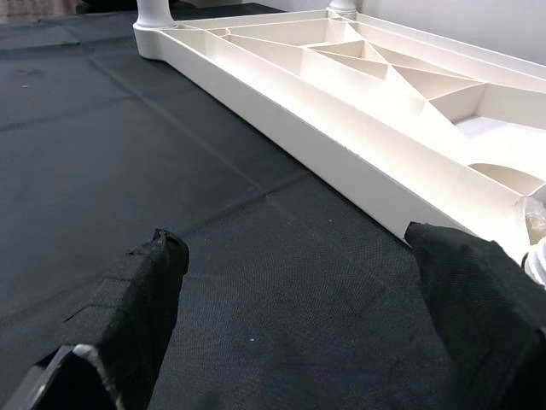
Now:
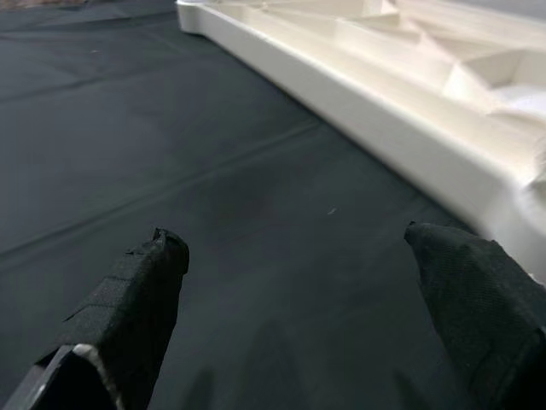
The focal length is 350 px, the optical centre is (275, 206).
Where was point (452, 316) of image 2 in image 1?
on the gripper
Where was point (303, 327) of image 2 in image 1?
out of view
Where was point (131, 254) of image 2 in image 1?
on the gripper
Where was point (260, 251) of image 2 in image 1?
hidden
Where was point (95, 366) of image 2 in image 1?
on the gripper
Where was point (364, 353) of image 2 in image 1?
out of view
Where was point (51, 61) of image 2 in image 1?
out of view
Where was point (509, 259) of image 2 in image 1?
on the gripper
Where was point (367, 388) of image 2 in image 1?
out of view
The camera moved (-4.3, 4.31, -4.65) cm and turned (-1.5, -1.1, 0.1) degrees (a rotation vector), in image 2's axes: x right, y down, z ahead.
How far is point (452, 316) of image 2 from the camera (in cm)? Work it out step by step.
Match in image 1: it moves with the camera, so can't triangulate
Depth by eye: about 7.9 cm
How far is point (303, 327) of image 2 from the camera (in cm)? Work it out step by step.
Match in image 1: out of view, so can't triangulate
Depth by eye: about 15.0 cm
